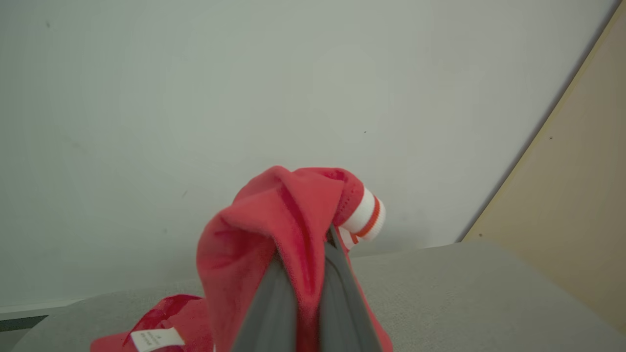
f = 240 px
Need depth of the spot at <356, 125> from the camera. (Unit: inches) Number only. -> 18.1
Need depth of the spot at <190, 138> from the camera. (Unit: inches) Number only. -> 14.8
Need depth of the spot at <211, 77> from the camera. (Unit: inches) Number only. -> 13.5
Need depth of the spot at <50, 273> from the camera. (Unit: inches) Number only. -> 15.9
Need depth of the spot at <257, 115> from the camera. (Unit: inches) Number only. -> 15.4
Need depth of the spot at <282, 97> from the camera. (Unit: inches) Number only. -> 15.3
